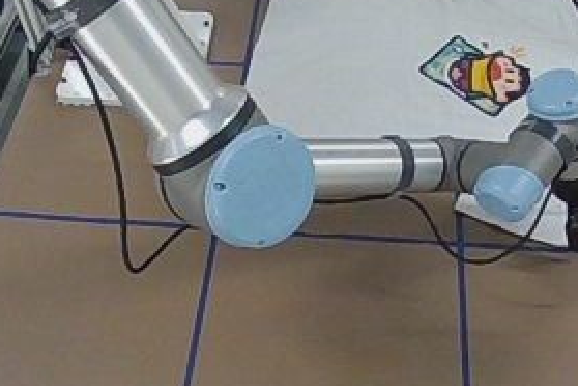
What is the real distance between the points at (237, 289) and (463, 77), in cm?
61.8
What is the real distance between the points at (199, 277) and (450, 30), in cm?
73.6
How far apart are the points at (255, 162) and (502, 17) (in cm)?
104.7
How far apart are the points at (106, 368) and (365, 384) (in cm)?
37.5
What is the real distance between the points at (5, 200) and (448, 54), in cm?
85.8
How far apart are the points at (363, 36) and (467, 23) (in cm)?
21.5
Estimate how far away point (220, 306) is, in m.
1.17
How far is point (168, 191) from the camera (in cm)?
71.7
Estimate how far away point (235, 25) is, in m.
1.54
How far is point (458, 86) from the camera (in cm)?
144.0
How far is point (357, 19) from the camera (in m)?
1.55
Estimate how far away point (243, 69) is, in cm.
147.1
